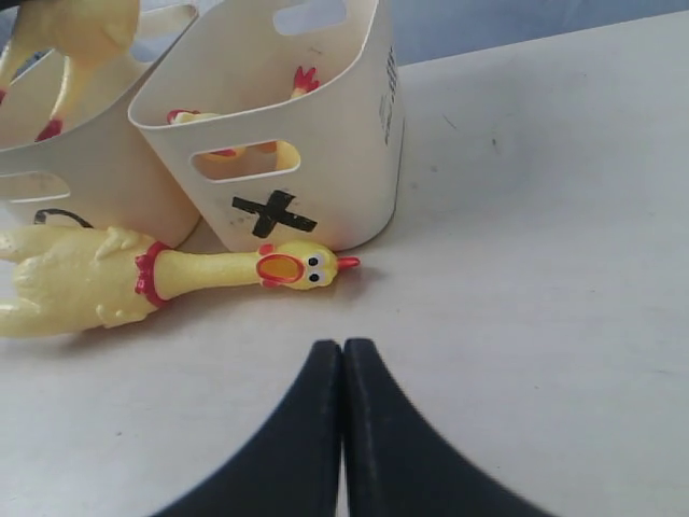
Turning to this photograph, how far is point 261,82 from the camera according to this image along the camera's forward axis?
553 mm

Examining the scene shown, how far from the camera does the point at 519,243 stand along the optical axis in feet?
1.235

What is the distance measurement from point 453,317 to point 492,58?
34.7 centimetres

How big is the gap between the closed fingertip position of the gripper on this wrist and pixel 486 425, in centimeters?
20.0

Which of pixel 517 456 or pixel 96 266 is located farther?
pixel 96 266

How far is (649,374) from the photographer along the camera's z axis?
285 millimetres

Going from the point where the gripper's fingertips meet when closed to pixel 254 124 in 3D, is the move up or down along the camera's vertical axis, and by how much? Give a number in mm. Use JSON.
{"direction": "up", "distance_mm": 101}

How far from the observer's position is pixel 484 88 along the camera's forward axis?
536 millimetres

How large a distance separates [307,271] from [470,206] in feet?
0.468

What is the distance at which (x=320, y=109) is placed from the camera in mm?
325

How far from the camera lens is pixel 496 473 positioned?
0.272 m

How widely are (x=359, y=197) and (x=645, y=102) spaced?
262 mm

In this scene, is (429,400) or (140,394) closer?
(429,400)

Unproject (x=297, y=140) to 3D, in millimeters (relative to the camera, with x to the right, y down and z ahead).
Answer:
(-29, -61, 337)

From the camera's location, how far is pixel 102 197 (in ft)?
1.396

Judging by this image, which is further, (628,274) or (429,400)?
(628,274)

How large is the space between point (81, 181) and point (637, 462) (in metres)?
0.406

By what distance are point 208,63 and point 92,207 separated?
0.167 metres

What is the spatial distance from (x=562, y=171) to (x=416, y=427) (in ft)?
1.250

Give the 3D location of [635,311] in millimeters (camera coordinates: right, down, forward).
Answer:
(171, 44, 313)

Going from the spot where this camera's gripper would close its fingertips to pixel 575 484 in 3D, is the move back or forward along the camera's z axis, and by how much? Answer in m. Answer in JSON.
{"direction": "forward", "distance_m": 0.137}

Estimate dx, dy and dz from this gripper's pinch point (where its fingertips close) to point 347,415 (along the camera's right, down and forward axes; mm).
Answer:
(1, 0, -26)

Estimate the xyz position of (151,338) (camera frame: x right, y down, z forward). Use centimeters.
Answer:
(-15.0, 8.0, 41.6)

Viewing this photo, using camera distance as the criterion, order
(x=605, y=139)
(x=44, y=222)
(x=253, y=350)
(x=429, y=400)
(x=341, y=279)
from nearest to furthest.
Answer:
(x=429, y=400)
(x=253, y=350)
(x=341, y=279)
(x=605, y=139)
(x=44, y=222)

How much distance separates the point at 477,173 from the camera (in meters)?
0.445

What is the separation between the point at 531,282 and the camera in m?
0.349

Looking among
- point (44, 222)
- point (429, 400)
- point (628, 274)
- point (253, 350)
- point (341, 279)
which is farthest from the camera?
point (44, 222)
